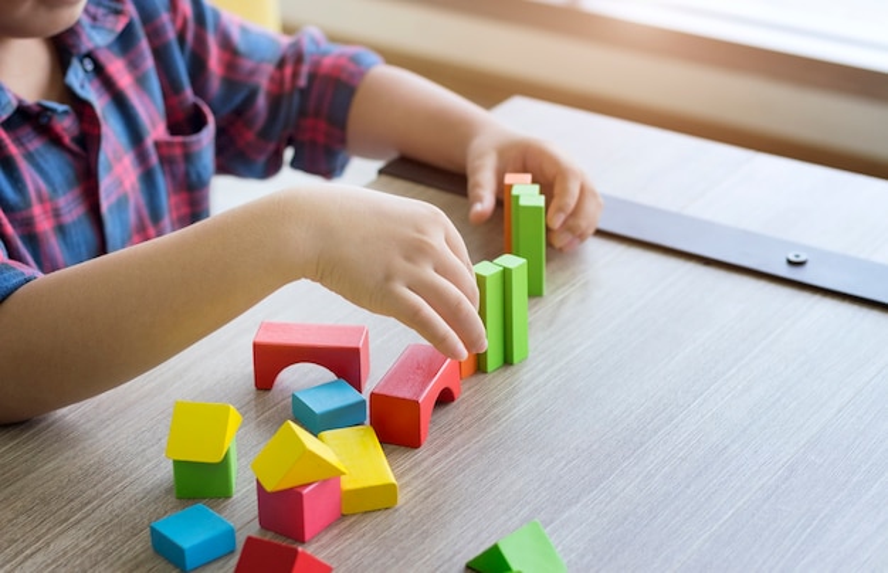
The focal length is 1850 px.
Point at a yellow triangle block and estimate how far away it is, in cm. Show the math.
Position in the image: (294, 460)
Opposite edges: (253, 463), (338, 457)
Span in pixels = √((338 − 253)² + (463 − 457)²) = 85 px
Physical span ≈ 3.9 cm
Distance = focal length × physical span ÷ span in pixels = 1850 × 3.9 ÷ 85 = 84.9 cm
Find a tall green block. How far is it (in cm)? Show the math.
Position in the image: (491, 314)
Opposite edges: (490, 261), (492, 370)
Span in pixels = √((492 − 490)² + (370 − 261)²) = 109 px
Physical span ≈ 5.7 cm
Distance = focal length × physical span ÷ span in pixels = 1850 × 5.7 ÷ 109 = 96.7 cm
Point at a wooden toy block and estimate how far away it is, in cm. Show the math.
Position in the image: (311, 349)
Opposite edges: (253, 349), (369, 352)
Span in pixels = √((369 − 253)² + (352 − 349)²) = 116 px
Physical span ≈ 6.0 cm
Distance = focal length × physical span ÷ span in pixels = 1850 × 6.0 ÷ 116 = 95.7 cm
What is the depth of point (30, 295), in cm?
96.3
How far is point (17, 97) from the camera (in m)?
1.129
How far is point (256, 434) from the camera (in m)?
0.919
